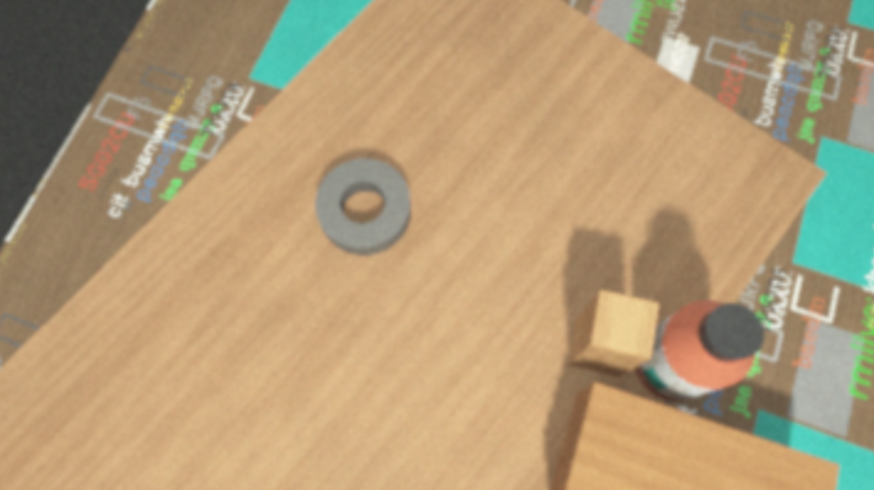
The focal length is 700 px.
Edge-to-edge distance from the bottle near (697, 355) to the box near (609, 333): 0.8 centimeters
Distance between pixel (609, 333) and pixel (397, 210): 17.2 centimeters
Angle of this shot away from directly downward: 18 degrees
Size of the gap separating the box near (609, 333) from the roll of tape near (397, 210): 13.4 centimeters
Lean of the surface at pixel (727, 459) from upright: 90 degrees
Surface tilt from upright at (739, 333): 90 degrees
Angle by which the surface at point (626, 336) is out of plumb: 89 degrees
